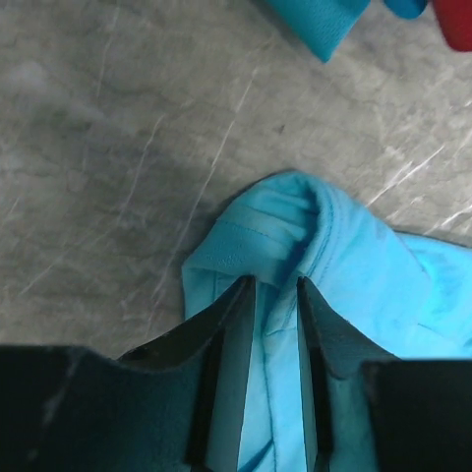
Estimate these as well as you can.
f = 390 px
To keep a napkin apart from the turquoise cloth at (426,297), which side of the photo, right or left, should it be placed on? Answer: Left
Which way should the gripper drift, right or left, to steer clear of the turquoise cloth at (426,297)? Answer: Left
